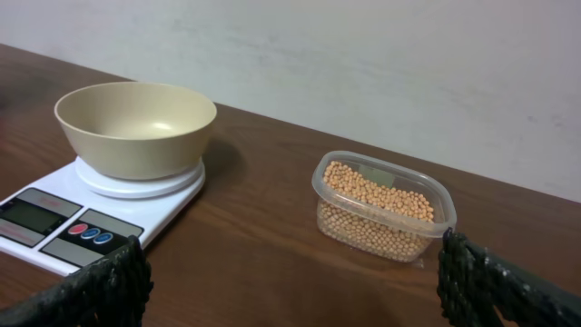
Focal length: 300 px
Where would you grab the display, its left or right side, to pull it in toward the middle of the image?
Right.
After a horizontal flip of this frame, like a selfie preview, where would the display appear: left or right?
Right.
